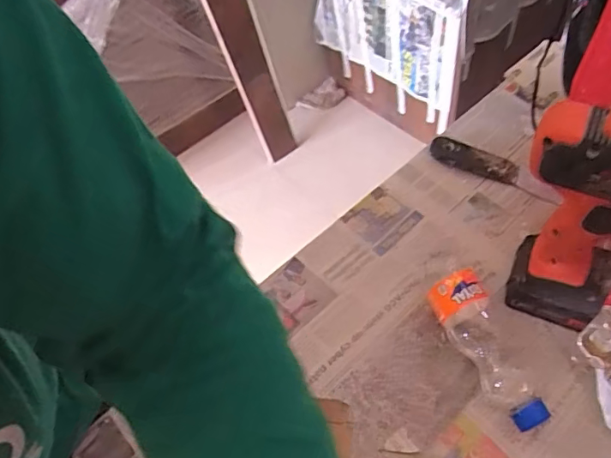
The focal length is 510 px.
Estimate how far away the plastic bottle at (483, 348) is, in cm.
46.3
